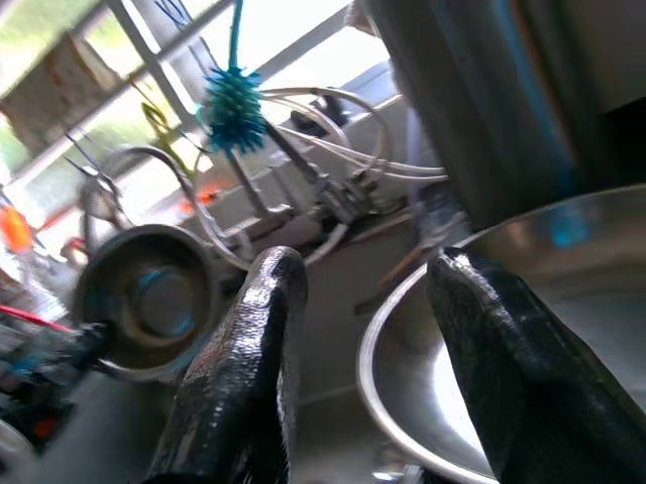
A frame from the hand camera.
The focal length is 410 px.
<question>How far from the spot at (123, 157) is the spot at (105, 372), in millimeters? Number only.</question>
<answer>365</answer>
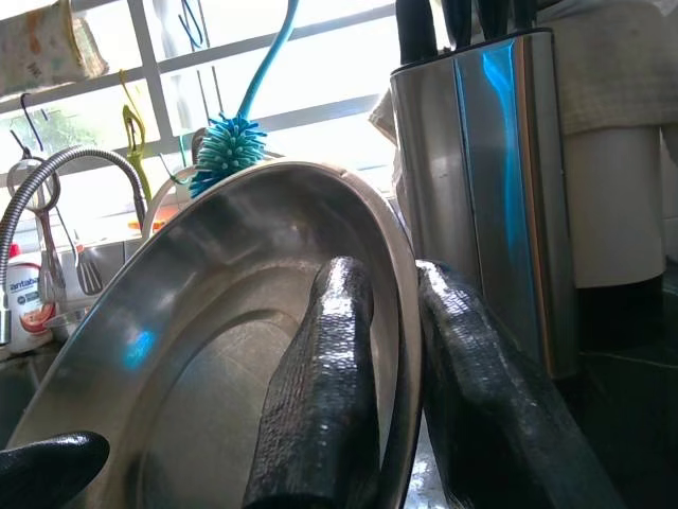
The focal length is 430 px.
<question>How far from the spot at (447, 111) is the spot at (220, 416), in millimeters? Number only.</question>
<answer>226</answer>
